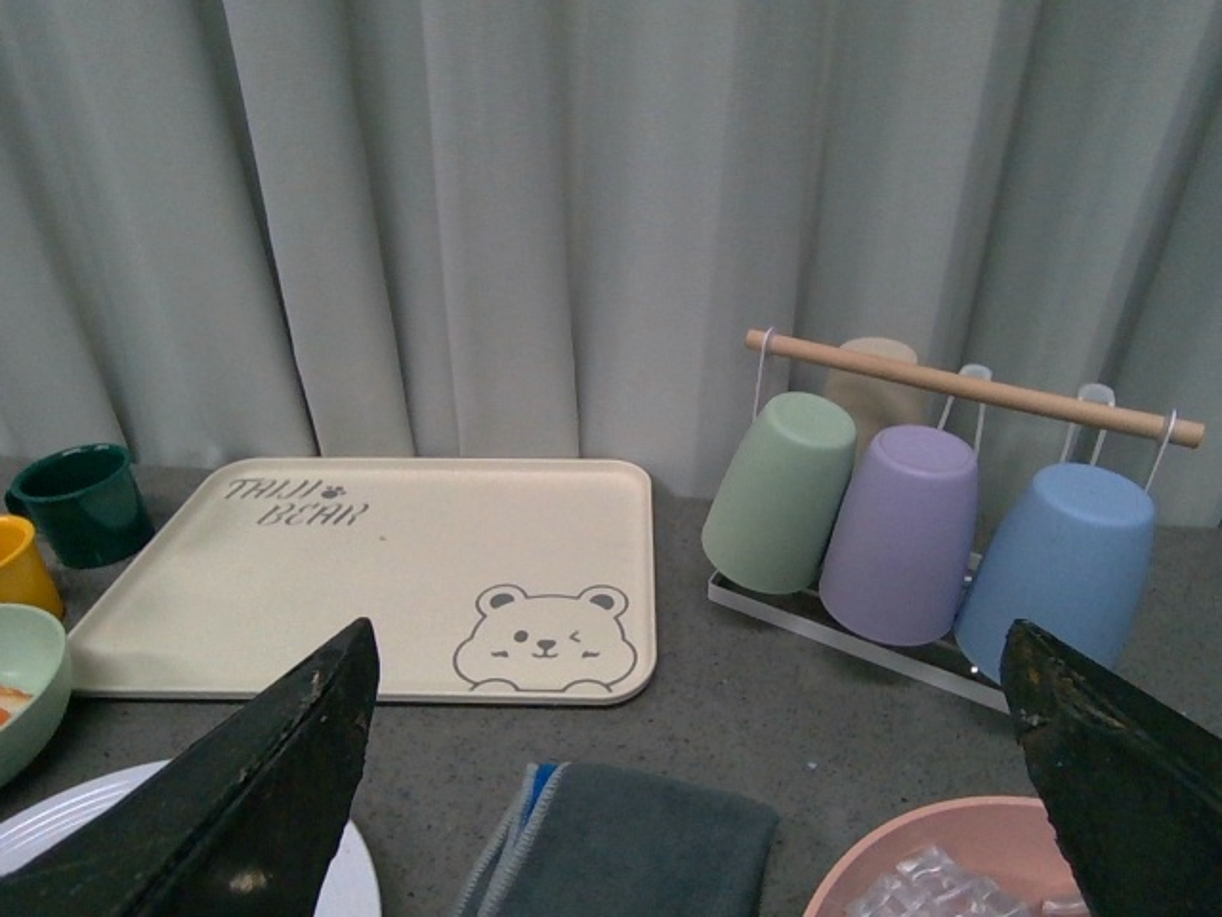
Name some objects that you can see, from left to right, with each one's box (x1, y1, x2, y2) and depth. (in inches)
- white plate: [0, 760, 382, 917]; 12.9 in
- green bowl: [0, 604, 73, 787]; 17.6 in
- yellow mug: [0, 516, 65, 619]; 19.2 in
- dark green mug: [4, 443, 155, 569]; 21.2 in
- cream bear tray: [71, 458, 657, 705]; 21.5 in
- dark gray cloth: [454, 762, 777, 917]; 14.0 in
- light green cup: [703, 392, 857, 594]; 17.1 in
- cup drying rack: [708, 329, 1205, 713]; 17.9 in
- purple cup: [819, 424, 978, 646]; 15.6 in
- blue cup: [955, 462, 1155, 682]; 13.8 in

